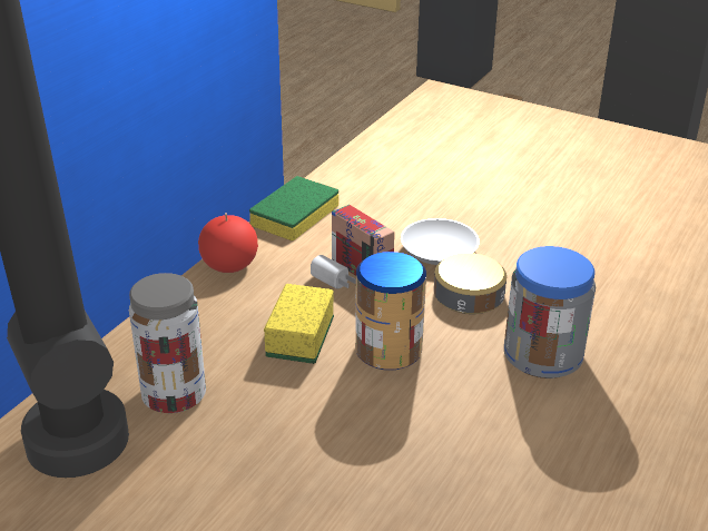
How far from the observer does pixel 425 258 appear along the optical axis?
47.48 inches

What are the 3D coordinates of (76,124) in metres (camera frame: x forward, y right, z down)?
(1.435, -0.405, -0.206)

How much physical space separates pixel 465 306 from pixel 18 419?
50.1cm

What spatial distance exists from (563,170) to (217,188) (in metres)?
0.671

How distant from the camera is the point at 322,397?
1029 mm

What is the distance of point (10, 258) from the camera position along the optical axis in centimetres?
81.6

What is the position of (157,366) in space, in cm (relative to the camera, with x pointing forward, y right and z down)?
(96.7, -19.2, 9.9)

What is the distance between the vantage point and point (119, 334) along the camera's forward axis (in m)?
1.115

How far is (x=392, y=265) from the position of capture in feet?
3.404

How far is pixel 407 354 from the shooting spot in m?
1.056

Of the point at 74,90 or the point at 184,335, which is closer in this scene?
the point at 184,335

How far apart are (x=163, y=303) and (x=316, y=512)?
242 millimetres

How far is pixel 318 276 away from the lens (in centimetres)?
119.3

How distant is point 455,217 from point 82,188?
573 mm

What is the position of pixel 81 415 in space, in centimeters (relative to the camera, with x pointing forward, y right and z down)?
(92.1, -25.3, 14.0)

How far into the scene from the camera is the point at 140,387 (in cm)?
100.6

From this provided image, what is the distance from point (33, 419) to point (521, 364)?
499 mm

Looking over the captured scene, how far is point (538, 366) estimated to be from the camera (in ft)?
3.423
